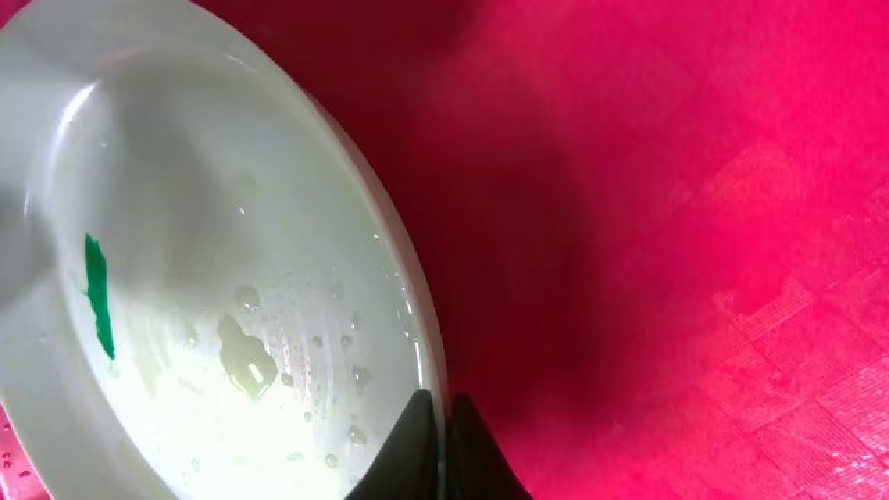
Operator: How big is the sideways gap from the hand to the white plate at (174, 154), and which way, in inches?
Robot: I need to move sideways to line up with the white plate at (174, 154), and the move is 2.9 inches to the left.
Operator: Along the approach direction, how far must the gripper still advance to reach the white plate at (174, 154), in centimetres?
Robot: Along the gripper's pointing direction, the white plate at (174, 154) lies ahead of the fingertips by 5.2 centimetres.
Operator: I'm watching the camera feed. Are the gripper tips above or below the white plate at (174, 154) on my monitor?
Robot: The gripper tips appear below the white plate at (174, 154) in the shot.
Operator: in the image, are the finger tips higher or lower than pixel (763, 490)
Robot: In the image, the finger tips appear higher than pixel (763, 490).
